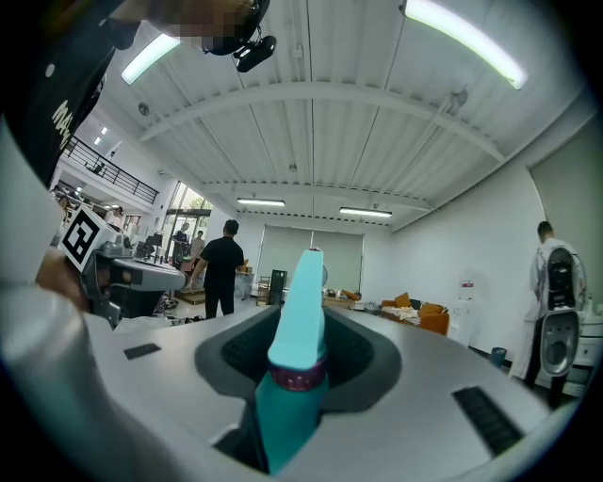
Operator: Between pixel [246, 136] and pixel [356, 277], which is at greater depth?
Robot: Pixel [356, 277]
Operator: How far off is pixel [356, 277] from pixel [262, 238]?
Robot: 3.37 meters
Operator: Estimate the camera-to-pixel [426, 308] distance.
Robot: 2.22 meters
